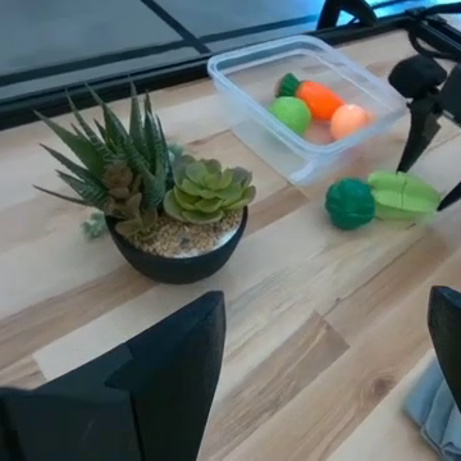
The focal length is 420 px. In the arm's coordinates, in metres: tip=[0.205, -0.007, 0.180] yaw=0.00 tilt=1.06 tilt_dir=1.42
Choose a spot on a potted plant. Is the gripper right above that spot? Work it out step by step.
Potted plant: pixel (170, 199)
Where the gripper would land: (219, 460)
Gap right in the picture ≈ -0.059 m
Gap up in the picture ≈ 0.145 m
Picture right, in the arm's axes = (cos(yaw), sin(yaw)) = (cos(0.00), sin(0.00)) = (1.000, 0.000)
Picture up, in the arm's axes = (-sin(yaw), cos(yaw)) = (0.000, 1.000)
Move = gap right * picture right + gap up * picture up = -0.059 * (1.000, 0.000) + 0.145 * (0.000, 1.000) = (-0.059, 0.145) m
Goal = tip + move = (0.205, -0.007) + (-0.059, 0.145) = (0.146, 0.138) m
Length of the move = sqrt((-0.059)^2 + 0.145^2) = 0.157 m
Lined up (within 0.02 m)? 0.157 >= 0.02, so no
